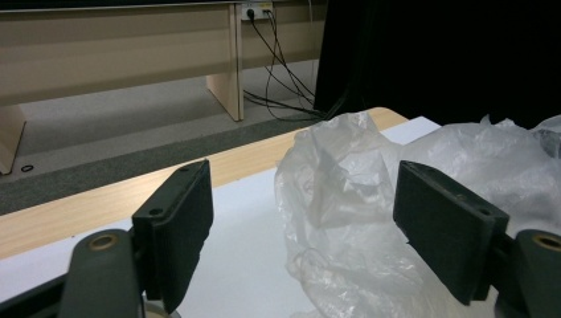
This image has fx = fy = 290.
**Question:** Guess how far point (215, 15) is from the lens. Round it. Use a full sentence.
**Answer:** The depth of point (215, 15) is 5 feet.

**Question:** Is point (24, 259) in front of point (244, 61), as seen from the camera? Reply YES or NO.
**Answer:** YES

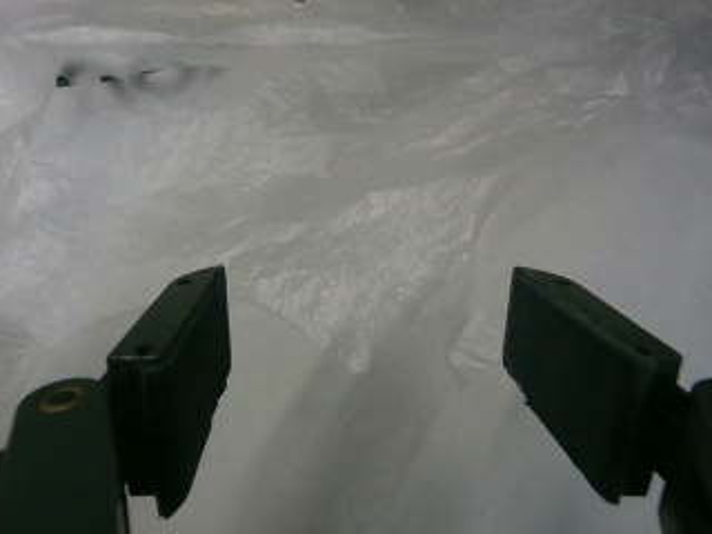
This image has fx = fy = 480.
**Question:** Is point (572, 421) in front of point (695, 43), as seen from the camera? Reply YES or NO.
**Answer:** YES

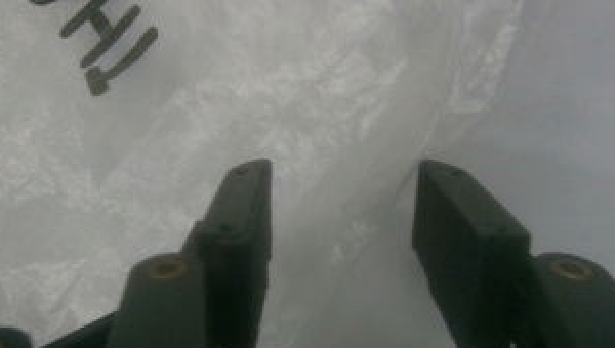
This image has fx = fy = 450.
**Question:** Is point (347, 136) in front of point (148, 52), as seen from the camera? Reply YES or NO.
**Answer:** YES

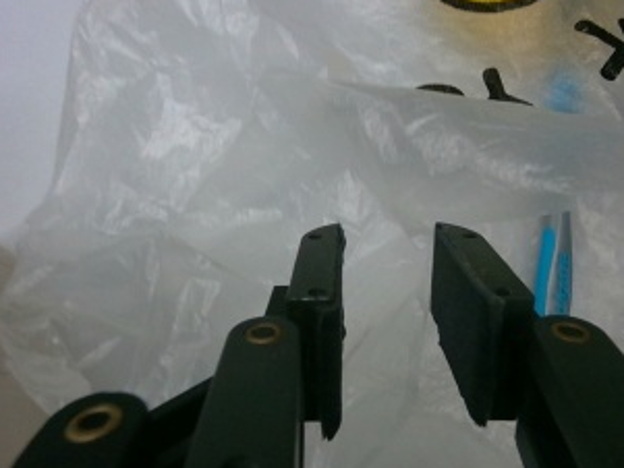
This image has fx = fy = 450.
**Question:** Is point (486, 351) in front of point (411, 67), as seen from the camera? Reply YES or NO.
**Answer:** YES

